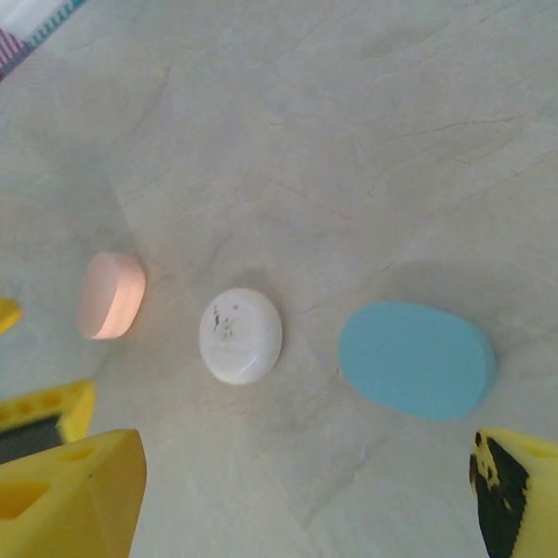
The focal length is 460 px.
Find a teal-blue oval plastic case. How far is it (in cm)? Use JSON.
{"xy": [417, 358], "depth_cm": 16.9}
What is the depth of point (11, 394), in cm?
39.8
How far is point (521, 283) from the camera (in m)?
0.175
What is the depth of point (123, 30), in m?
0.359
